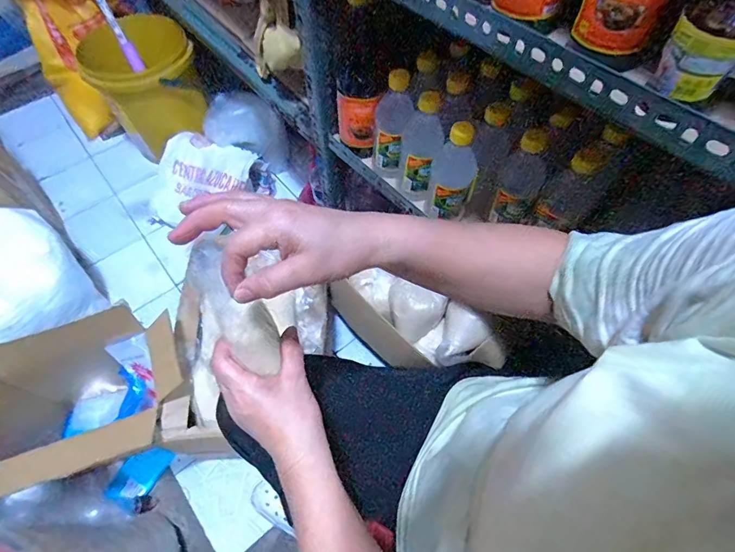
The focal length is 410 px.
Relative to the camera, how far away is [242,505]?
81.9 centimetres

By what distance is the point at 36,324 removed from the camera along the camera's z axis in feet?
2.634

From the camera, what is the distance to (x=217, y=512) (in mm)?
805

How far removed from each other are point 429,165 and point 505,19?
0.275 m

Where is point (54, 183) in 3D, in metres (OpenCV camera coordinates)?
(-0.950, -0.280, 1.254)

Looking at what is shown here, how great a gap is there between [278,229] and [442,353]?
0.580 meters

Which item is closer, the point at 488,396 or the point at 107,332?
the point at 488,396

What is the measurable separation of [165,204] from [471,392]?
1011mm

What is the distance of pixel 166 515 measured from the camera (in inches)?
31.11

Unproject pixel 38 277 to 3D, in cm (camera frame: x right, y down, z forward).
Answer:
(-64.7, 0.3, 81.4)

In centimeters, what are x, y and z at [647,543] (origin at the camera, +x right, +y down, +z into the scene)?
(12.3, 11.7, 18.2)

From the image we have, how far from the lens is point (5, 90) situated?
1592 millimetres

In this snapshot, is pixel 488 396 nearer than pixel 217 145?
Yes

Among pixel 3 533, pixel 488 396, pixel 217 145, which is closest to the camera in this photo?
pixel 488 396

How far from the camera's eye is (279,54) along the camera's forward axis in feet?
2.414

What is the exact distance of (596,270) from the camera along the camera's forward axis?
307 mm

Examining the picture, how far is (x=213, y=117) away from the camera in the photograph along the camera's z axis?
1.119 metres

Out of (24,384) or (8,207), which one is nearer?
(24,384)

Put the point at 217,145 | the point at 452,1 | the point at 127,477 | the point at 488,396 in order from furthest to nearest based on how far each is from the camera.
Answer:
the point at 217,145
the point at 127,477
the point at 488,396
the point at 452,1

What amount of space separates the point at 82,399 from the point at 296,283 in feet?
2.722

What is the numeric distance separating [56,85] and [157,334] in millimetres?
1049

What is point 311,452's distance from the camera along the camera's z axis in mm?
349

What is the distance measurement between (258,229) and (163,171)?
106.6 cm
